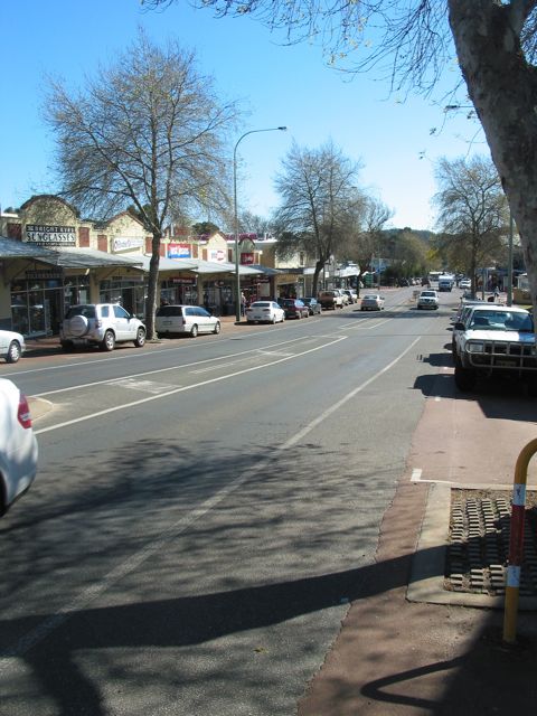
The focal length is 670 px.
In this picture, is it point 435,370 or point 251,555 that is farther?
point 435,370

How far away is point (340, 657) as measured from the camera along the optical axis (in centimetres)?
354

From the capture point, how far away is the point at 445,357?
71.0ft

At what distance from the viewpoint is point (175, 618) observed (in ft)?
13.0

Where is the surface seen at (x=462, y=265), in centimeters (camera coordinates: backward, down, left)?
(-6303, -864, -1817)

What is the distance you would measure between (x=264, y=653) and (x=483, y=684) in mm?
1106

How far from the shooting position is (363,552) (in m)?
4.99

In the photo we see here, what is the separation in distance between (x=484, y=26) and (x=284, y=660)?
12.8 feet

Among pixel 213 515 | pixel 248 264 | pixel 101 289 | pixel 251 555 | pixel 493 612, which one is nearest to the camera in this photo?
pixel 493 612

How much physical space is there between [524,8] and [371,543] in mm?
3857

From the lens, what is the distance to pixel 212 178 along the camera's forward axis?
2967 centimetres

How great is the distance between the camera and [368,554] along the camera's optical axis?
16.2 ft

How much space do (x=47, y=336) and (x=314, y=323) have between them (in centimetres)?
1799

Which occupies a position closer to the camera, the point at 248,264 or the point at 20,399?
the point at 20,399

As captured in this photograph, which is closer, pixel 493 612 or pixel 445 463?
pixel 493 612

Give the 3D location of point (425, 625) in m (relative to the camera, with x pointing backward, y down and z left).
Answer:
(-3.84, 1.53, -0.90)

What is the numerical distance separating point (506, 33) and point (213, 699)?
4.13 metres

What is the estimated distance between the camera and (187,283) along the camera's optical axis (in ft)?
146

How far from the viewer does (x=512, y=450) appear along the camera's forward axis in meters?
8.34

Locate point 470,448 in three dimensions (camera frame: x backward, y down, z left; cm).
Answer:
(-850, 114, -255)

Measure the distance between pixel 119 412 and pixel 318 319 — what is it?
1510 inches

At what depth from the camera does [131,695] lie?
3.19 meters

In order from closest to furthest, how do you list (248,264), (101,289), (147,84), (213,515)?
1. (213,515)
2. (147,84)
3. (101,289)
4. (248,264)
